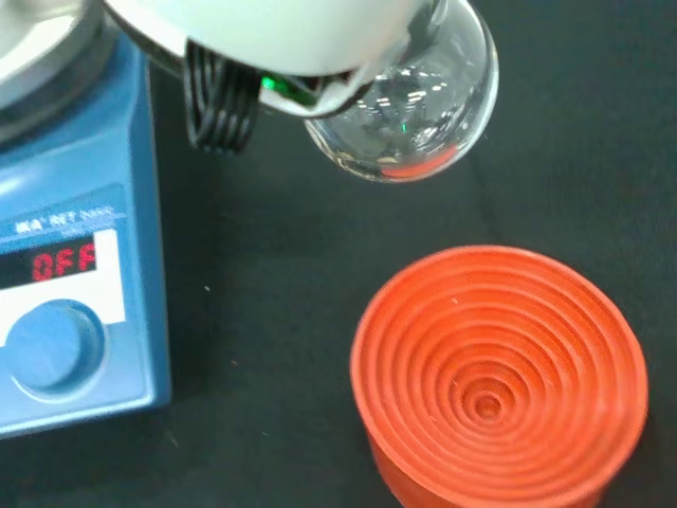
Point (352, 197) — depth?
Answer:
About 336 mm.
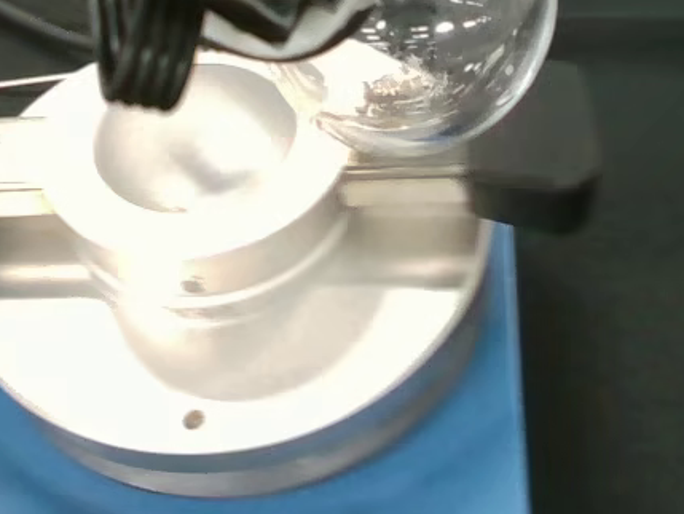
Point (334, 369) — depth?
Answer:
About 232 mm.
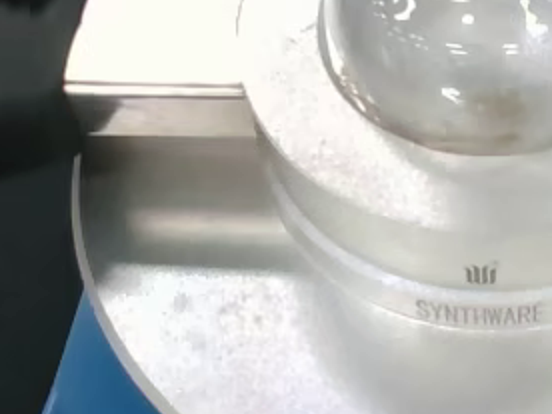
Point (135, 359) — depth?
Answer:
About 195 mm.
